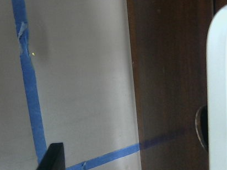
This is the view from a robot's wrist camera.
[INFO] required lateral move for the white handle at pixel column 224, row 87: right
